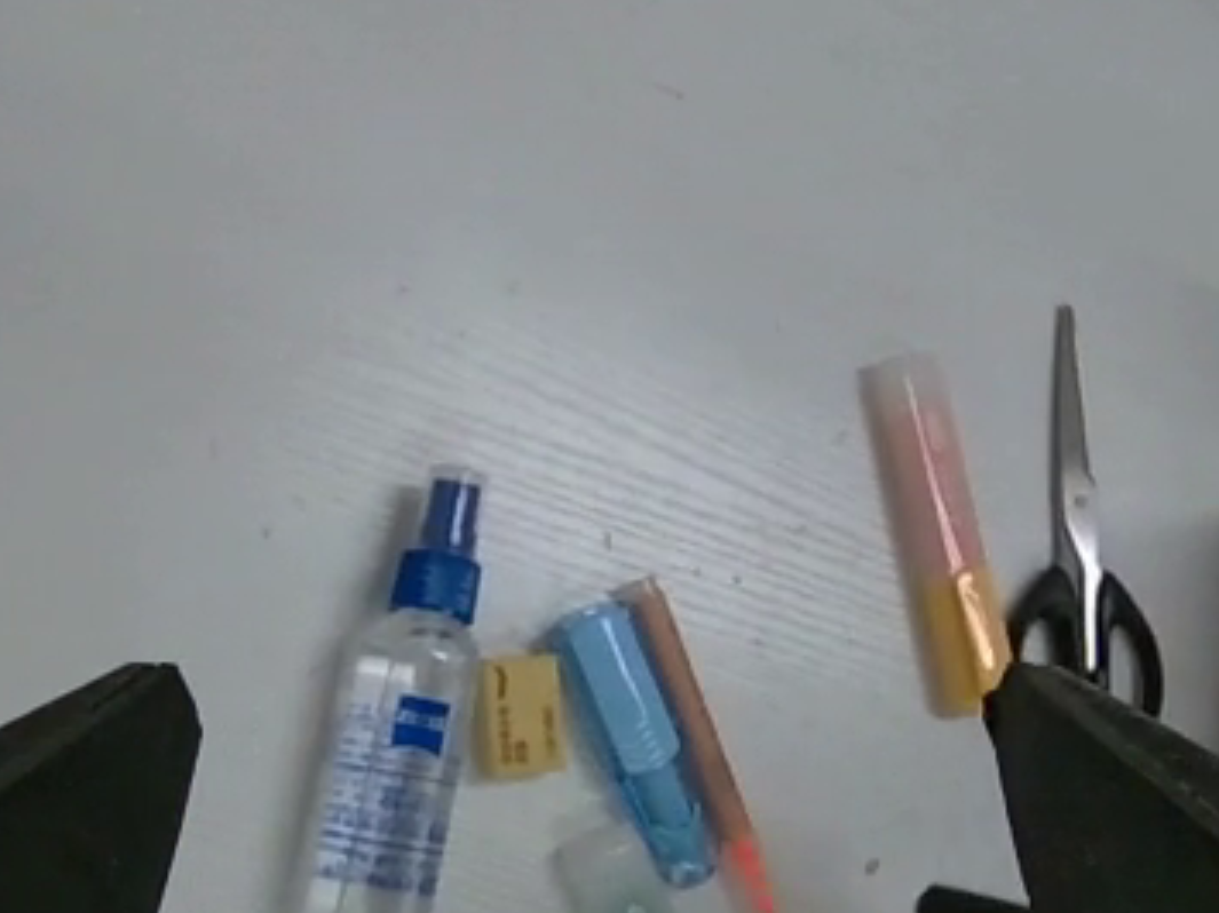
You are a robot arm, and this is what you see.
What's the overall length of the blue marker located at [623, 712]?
0.084 metres
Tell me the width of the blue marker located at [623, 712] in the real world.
0.023 metres
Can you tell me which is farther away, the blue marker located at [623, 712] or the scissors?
the scissors
